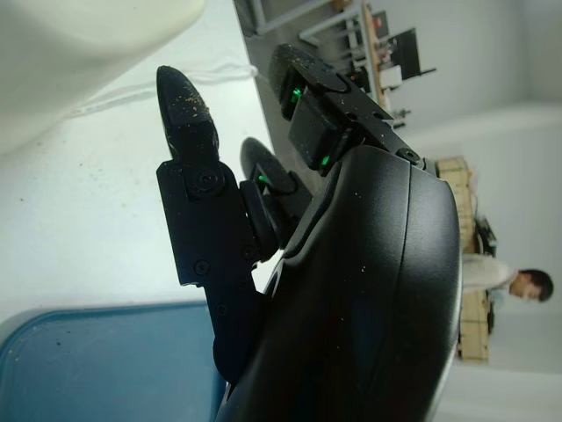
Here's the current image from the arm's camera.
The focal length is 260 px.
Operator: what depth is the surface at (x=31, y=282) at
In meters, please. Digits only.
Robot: 0.186
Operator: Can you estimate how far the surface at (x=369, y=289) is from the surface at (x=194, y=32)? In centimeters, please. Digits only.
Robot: 43.2
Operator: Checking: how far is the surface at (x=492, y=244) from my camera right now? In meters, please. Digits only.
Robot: 2.550
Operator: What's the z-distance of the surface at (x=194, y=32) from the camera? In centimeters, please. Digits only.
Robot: 37.4
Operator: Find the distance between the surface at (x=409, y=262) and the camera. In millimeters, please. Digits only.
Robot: 63
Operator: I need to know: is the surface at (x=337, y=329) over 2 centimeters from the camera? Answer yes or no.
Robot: Yes.
